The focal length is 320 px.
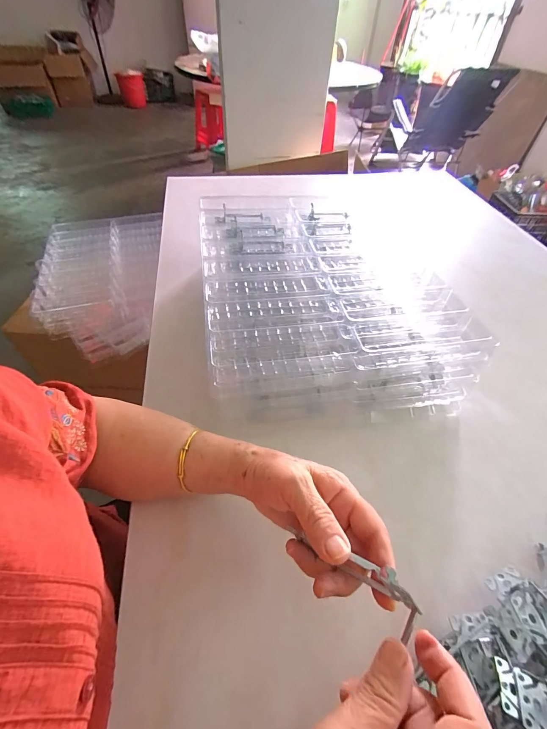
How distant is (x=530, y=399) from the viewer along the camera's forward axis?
0.481 meters

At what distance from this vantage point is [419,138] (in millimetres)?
2234

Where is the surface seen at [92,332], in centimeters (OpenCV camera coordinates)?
(-43.8, -7.9, 78.7)

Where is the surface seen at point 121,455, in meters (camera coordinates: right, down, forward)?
(-0.161, 0.096, 0.344)

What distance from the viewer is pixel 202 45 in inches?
76.61

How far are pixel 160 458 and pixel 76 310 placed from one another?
0.576 meters

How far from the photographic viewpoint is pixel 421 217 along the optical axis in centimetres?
96.7

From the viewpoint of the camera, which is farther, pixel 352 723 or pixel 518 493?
pixel 518 493

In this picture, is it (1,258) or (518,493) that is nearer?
(518,493)

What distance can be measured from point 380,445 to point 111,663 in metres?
0.340

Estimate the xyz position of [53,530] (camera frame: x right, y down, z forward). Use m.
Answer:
(-0.150, 0.113, 0.220)

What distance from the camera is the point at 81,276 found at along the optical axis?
0.832 meters

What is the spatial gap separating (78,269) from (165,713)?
89.7cm

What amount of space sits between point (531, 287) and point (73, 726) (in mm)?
857

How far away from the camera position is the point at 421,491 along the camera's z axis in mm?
384

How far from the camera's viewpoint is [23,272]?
186.8cm

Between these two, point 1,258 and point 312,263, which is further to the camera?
point 1,258

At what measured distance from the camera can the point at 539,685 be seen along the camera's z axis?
9.72 inches

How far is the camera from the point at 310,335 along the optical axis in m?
0.412

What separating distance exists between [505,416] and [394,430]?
0.569 ft

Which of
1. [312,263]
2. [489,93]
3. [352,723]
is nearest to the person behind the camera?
[352,723]

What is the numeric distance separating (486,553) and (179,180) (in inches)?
42.64

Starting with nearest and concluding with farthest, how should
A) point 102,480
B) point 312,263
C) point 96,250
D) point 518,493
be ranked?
point 102,480 → point 518,493 → point 312,263 → point 96,250
